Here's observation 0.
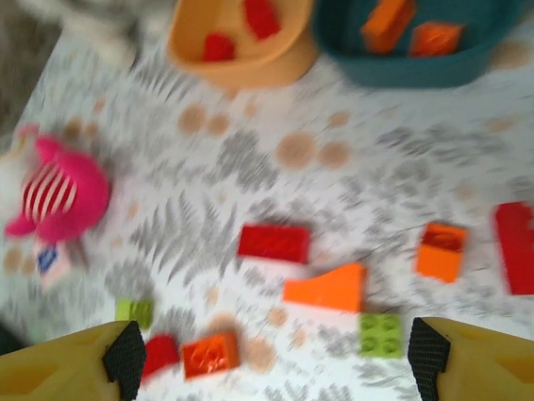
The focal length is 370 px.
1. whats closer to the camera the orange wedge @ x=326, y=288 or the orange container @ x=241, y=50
the orange wedge
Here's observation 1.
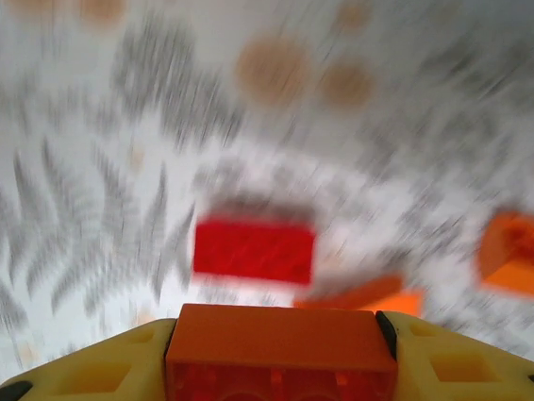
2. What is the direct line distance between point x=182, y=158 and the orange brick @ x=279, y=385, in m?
0.159m
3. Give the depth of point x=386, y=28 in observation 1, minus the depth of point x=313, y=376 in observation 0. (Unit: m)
-0.113m
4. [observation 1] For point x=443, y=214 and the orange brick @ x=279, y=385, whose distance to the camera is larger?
point x=443, y=214
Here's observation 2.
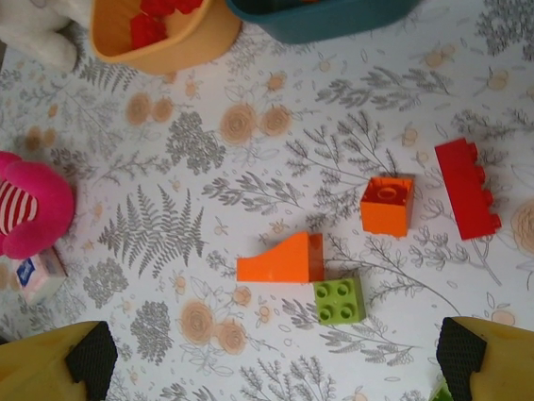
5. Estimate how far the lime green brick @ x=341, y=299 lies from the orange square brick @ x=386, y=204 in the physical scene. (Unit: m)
0.077m
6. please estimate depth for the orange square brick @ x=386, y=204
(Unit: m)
0.250m
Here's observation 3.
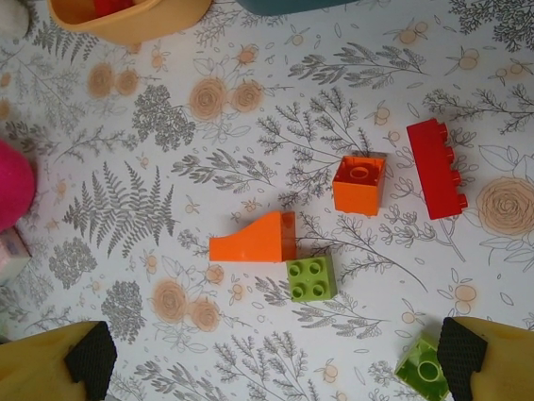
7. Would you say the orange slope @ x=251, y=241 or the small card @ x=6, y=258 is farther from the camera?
the small card
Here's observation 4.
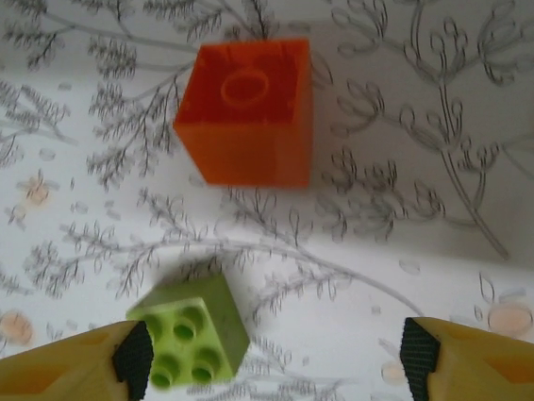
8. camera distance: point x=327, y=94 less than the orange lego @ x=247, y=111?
no
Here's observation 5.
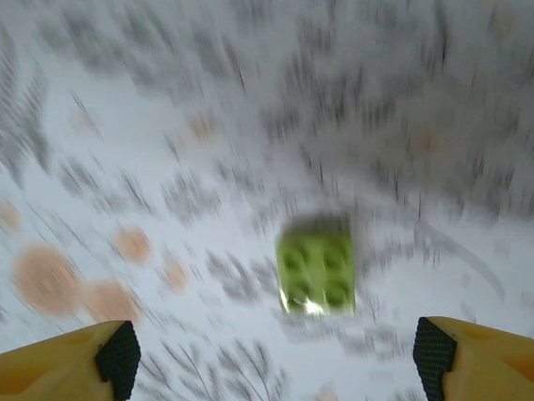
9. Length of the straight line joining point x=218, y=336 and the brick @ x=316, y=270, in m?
0.071m
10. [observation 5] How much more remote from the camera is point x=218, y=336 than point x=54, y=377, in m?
0.124m
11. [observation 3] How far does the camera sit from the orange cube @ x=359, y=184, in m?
0.252m
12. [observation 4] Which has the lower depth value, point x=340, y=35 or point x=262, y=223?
point x=340, y=35
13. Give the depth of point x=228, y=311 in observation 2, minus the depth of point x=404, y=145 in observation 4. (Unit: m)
0.228m
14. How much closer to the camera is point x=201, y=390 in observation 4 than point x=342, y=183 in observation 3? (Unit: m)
0.104m
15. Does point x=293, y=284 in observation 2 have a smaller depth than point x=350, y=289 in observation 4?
no
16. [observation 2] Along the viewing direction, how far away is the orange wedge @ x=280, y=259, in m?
0.283m
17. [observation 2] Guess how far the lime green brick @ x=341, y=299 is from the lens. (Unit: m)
0.269m
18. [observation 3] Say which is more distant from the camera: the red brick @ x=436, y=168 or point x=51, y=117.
point x=51, y=117
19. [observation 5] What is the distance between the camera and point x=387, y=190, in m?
0.160m
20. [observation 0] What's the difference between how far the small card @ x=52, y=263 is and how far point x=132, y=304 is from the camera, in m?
0.065m
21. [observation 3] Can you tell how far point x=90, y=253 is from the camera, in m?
0.399m
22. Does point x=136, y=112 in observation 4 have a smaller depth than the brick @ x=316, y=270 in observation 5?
yes
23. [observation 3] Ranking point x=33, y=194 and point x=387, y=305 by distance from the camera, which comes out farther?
point x=33, y=194
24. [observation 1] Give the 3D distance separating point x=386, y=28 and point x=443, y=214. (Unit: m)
0.108m
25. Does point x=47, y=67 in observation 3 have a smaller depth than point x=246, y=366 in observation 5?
no
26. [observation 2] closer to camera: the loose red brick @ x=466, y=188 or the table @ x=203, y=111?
the loose red brick
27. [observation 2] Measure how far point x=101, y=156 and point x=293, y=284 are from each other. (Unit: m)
0.296m
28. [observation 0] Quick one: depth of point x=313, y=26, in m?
0.324m
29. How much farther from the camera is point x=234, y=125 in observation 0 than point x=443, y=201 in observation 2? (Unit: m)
0.156m
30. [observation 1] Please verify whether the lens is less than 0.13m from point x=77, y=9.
no
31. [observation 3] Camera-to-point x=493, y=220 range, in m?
0.244m
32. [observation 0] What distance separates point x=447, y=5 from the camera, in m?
0.345m
